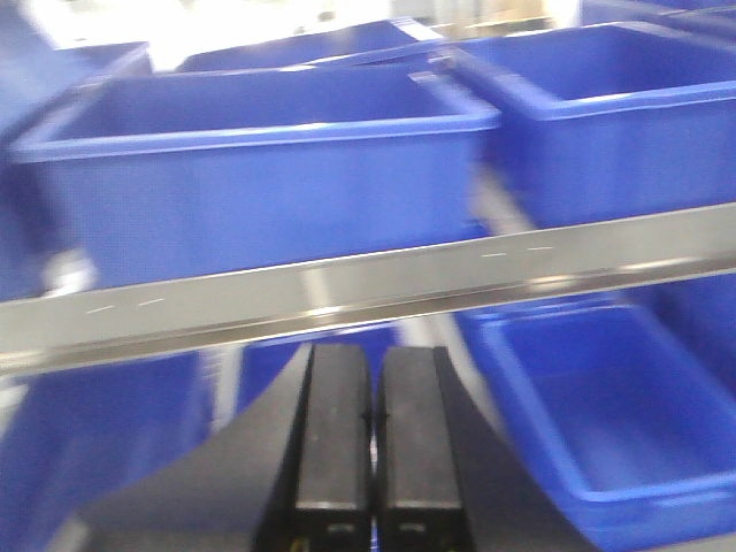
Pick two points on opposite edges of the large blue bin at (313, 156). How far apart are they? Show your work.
Physical span ≈ 42.5 cm
Endpoints: (47, 192), (479, 134)
Span in the image = √((479 - 47)² + (192 - 134)²) = 436 px
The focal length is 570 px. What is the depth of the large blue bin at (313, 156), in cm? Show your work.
Depth = focal length × physical span / span in the image = 570 × 42.5 / 436 = 55.6 cm
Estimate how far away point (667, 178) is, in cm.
65.3
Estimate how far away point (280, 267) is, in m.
0.615
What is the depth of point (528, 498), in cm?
7.3
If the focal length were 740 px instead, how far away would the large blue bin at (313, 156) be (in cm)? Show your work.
Depth = focal length × physical span / span in the image = 740 × 42.5 / 436 = 72.1 cm
